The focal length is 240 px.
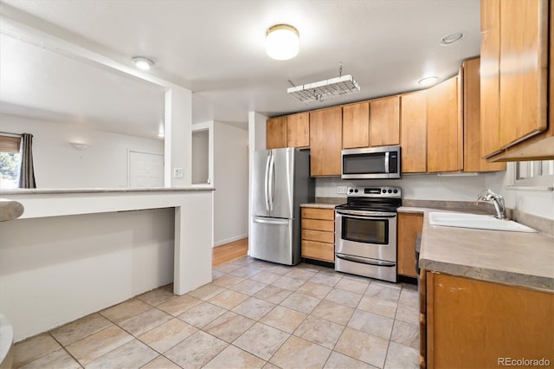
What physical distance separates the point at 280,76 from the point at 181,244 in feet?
6.90

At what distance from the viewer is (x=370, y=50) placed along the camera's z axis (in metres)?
2.14

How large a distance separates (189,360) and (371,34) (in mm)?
2714

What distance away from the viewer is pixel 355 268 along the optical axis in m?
2.99

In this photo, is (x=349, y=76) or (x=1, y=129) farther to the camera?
(x=1, y=129)

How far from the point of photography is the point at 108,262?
7.19 ft

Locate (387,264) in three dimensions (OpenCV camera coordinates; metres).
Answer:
(1.29, 0.94, 2.79)

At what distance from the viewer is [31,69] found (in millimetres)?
2508

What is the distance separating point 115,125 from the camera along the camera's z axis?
4.83 metres

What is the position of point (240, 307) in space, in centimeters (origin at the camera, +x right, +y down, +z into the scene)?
(-34, 115, 222)

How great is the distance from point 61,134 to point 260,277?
479 centimetres

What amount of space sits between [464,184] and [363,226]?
1.31 metres

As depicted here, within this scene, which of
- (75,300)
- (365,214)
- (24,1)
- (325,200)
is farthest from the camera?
(325,200)

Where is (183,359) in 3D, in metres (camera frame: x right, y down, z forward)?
(-0.61, 1.14, 1.55)

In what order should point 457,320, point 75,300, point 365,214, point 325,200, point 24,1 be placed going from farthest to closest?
point 325,200
point 365,214
point 75,300
point 24,1
point 457,320

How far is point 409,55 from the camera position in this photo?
7.23ft

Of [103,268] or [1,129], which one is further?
[1,129]

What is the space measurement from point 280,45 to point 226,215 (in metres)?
3.58

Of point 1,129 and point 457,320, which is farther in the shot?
point 1,129

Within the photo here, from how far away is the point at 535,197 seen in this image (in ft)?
4.95

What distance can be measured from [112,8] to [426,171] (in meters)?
3.29

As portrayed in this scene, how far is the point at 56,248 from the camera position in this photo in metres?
1.88

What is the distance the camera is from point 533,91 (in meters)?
0.62
